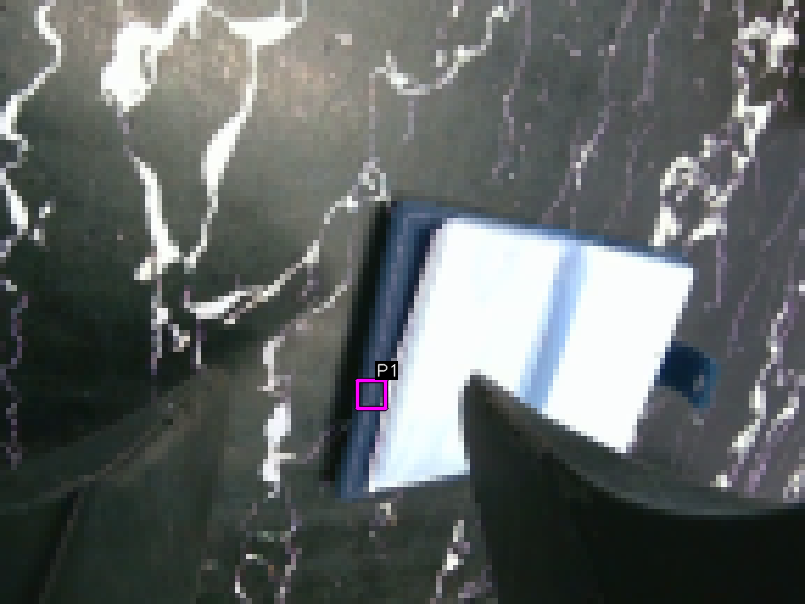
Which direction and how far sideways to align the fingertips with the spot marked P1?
0.9 centimetres to the right
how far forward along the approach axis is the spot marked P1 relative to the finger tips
1.6 centimetres
